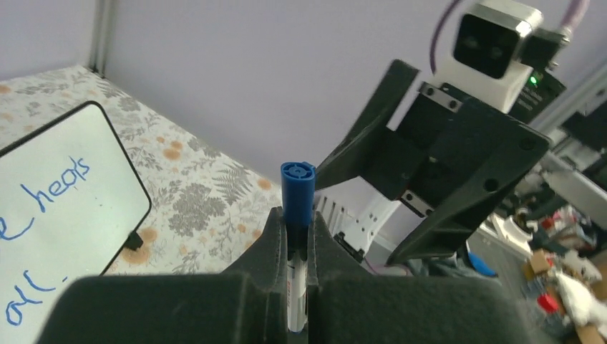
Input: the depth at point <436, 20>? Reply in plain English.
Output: From the viewpoint of this photo, point <436, 20> is 63.2cm away.
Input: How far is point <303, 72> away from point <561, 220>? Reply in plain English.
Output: A string stretched from point <303, 72> to point <561, 220> would measure 435.0cm.
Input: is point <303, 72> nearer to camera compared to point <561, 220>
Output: yes
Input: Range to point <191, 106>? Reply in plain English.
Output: Point <191, 106> is at a depth of 86.2cm.
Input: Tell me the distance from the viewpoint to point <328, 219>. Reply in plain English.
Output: From the lens, point <328, 219> is about 83.1cm away.
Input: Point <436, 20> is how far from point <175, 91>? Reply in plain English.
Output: The actual distance between point <175, 91> and point <436, 20> is close to 67.4cm.
